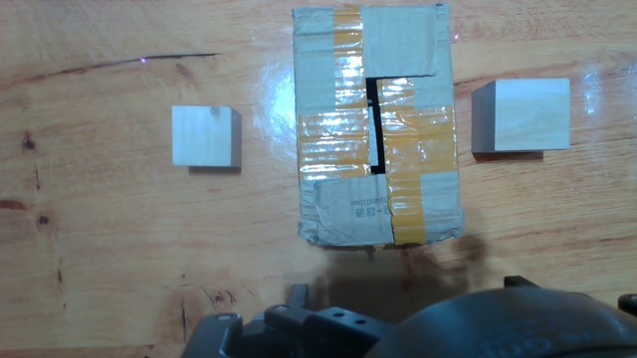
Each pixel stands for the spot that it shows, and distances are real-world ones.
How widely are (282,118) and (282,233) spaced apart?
10.9 cm

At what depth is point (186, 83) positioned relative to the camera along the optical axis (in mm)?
424

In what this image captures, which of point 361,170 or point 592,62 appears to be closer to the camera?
point 361,170

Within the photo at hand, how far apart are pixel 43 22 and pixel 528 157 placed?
473mm

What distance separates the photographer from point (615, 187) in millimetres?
427

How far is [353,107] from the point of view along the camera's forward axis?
0.31 meters

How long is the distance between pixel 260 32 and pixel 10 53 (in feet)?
0.78

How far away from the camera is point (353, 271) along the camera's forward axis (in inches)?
16.91

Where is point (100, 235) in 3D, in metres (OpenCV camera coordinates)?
(-0.213, 0.052, 0.429)

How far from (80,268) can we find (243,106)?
21.8 centimetres

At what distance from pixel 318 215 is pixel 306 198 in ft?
0.05

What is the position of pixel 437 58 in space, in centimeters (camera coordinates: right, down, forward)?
(7.8, -8.5, 31.1)

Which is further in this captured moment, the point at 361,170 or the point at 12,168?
the point at 12,168

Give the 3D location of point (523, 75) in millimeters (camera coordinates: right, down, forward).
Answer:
(186, -99, 424)

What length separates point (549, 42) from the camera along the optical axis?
0.42 metres

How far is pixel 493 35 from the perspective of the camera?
0.42 m

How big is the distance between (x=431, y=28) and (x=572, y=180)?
224mm

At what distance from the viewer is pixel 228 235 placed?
42.8 centimetres

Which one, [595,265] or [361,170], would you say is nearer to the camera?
[361,170]

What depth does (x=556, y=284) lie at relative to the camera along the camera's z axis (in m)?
0.43

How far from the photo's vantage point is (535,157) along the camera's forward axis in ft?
1.40
